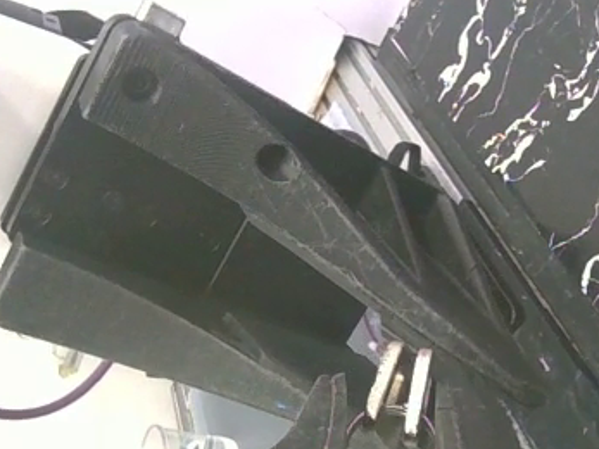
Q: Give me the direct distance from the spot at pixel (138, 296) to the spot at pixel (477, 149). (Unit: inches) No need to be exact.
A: 18 inches
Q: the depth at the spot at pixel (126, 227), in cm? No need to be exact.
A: 19 centimeters
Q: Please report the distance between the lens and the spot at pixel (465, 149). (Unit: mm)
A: 601 millimeters
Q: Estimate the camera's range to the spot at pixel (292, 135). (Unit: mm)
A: 193 millimeters
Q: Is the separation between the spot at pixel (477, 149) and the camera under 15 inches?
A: no
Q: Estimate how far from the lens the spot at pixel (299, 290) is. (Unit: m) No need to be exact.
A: 0.21 meters
